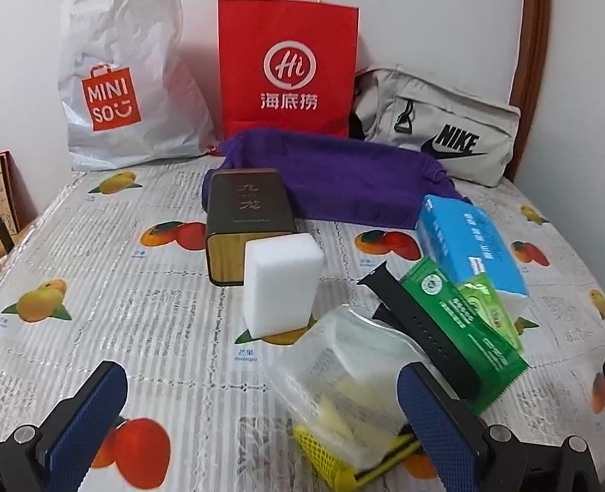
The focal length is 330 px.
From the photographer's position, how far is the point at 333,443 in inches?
6.41

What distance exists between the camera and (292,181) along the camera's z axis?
0.46 metres

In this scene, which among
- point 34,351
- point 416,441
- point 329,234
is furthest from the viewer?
point 329,234

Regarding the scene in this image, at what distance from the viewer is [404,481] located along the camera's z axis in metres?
0.17

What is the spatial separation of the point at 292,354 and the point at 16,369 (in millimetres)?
241

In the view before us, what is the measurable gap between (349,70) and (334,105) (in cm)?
7.2

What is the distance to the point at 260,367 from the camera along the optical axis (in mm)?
233

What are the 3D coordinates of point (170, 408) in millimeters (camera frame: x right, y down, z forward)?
(-92, 115, 195)

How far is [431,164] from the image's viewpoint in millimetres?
521

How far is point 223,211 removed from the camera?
0.29 m

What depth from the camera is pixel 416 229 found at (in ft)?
1.31

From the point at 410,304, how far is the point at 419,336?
28mm

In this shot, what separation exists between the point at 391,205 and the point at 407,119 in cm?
23.6

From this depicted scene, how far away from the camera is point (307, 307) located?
0.827 feet

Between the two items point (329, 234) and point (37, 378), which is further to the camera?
point (329, 234)

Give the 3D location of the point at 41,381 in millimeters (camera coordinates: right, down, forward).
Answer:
(-210, 108, 182)

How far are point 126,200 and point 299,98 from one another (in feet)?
1.07

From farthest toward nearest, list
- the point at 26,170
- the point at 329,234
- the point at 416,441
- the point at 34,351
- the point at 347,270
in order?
the point at 26,170, the point at 329,234, the point at 347,270, the point at 34,351, the point at 416,441

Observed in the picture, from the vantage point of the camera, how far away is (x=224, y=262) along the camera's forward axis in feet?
0.93

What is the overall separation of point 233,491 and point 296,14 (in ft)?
1.93

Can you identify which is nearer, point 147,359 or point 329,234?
point 147,359

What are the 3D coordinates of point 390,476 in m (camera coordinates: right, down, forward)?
(0.066, 0.154, 0.174)

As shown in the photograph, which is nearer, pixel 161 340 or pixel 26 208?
pixel 161 340
